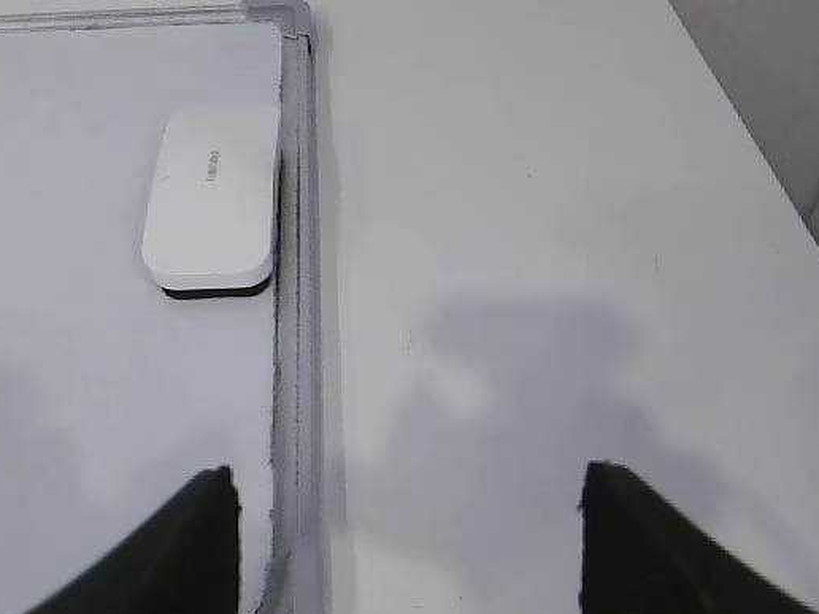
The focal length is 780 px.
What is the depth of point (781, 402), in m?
0.36
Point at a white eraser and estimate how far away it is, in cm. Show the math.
Pixel: (211, 210)
Edge pixels: (150, 196), (275, 201)
Span in pixels = √((275 − 150)² + (201 − 196)²) = 125 px
Actual span ≈ 6.2 cm
Distance = focal length × actual span / span in pixels = 780 × 6.2 / 125 = 38.7 cm
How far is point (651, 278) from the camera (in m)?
0.40
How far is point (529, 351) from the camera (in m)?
0.37
